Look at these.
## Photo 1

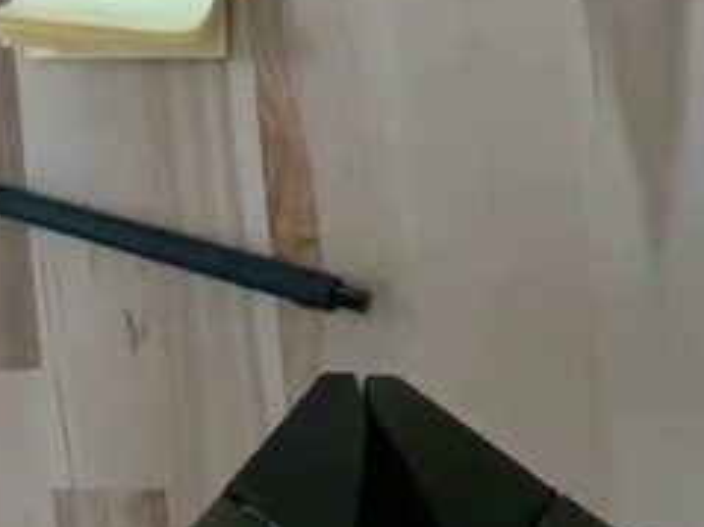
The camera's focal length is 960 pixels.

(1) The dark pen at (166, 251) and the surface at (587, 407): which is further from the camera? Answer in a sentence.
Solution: I'd go with the dark pen at (166, 251).
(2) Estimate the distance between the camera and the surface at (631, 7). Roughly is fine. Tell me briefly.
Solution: Around 24 cm.
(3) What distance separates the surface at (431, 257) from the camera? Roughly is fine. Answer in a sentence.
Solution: It's about 26 cm away.
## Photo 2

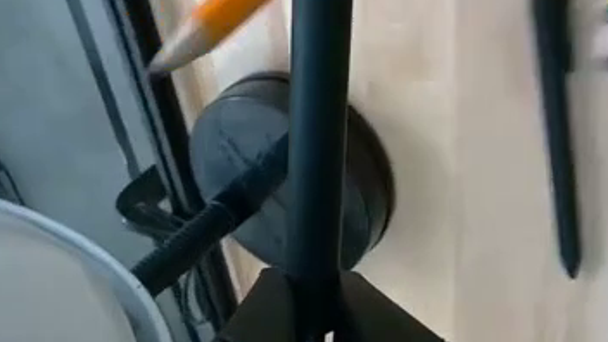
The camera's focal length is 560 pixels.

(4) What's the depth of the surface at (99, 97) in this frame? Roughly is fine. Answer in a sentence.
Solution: It's 195 cm away.
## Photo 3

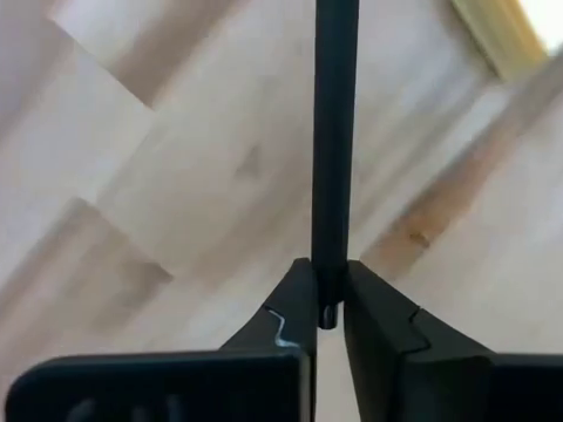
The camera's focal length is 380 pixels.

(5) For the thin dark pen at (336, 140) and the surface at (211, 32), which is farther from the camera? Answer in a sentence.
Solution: The surface at (211, 32), it's more distant.
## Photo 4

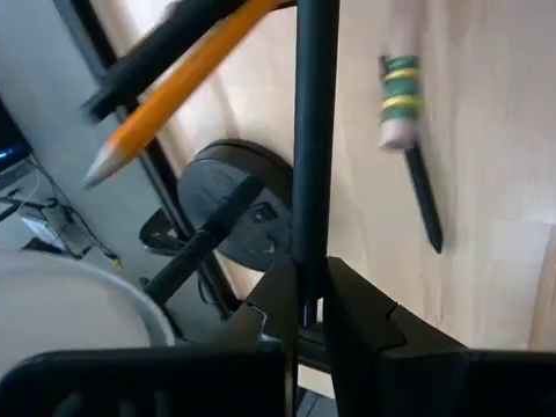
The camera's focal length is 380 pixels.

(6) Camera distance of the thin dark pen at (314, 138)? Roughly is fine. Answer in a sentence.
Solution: It's about 9 cm away.
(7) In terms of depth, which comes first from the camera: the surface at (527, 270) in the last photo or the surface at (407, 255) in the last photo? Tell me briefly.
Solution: Should be the surface at (527, 270) in the last photo.
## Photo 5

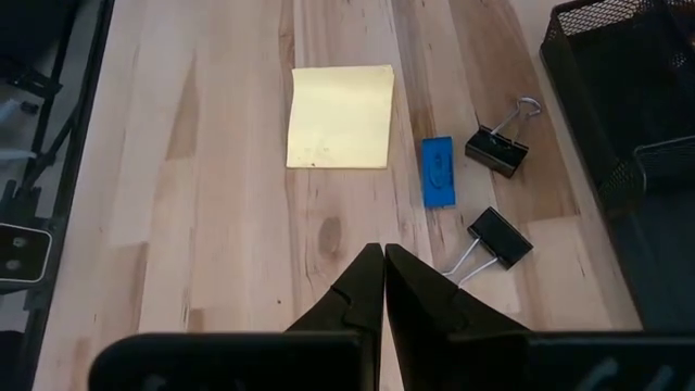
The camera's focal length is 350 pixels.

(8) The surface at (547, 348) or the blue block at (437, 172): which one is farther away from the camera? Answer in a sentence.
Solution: I'd go with the blue block at (437, 172).
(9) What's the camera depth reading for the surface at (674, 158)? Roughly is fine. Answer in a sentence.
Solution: The depth is 17 cm.
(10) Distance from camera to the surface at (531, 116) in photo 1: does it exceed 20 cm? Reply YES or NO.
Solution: YES
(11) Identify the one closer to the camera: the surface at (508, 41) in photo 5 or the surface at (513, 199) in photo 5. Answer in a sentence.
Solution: The surface at (513, 199) in photo 5 is closest.
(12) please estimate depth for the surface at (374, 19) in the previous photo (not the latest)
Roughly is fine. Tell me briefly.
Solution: Maybe 20 cm.
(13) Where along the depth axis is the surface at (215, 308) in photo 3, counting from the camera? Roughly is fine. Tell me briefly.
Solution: Around 14 cm.
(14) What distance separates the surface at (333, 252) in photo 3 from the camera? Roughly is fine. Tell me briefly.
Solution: Close to 10 cm.
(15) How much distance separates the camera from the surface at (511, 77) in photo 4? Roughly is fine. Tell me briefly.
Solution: Maybe 18 cm.
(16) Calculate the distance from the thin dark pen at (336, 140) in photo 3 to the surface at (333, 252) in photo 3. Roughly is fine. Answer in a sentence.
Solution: It comes to 3 cm.
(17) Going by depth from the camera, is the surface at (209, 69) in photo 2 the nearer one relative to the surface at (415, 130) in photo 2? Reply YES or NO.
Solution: NO
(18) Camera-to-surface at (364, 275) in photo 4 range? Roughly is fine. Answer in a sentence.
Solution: The camera is 33 cm from the surface at (364, 275) in photo 4.
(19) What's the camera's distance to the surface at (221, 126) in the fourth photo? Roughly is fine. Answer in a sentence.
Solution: The depth is 30 cm.
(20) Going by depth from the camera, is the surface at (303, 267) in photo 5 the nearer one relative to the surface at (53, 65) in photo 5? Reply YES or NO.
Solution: YES
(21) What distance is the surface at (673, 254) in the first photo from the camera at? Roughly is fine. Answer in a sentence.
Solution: The depth is 24 cm.
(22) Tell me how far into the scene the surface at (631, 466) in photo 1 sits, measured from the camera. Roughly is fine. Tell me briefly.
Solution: Roughly 24 cm.
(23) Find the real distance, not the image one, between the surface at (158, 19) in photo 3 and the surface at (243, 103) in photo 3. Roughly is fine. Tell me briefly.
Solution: roughly 4 cm
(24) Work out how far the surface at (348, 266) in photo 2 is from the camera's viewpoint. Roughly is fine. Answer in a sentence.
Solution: It's roughly 32 cm from the lens.
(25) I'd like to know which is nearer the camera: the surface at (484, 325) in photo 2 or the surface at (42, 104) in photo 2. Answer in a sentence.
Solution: It looks like the surface at (484, 325) in photo 2 is nearer.
